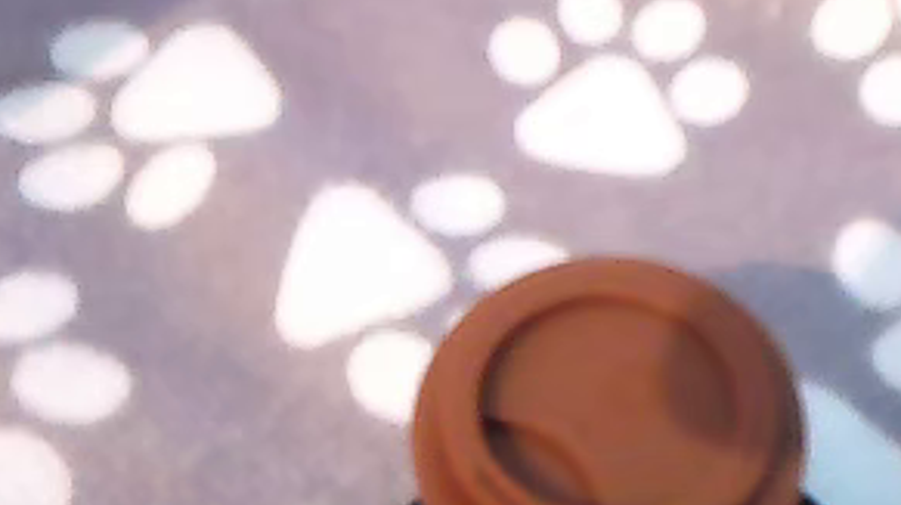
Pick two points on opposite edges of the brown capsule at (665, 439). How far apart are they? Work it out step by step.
Actual size ≈ 2.9 cm
Edges: (410, 439), (803, 439)
Size in the image = 803 - 410 = 393 px
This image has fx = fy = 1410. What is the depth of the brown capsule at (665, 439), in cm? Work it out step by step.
Depth = focal length × actual size / size in the image = 1410 × 2.9 / 393 = 10.4 cm
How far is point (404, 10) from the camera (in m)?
0.175
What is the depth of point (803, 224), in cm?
15.6
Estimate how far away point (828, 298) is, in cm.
15.0
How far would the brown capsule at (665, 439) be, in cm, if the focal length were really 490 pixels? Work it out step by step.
Depth = focal length × actual size / size in the image = 490 × 2.9 / 393 = 3.6 cm
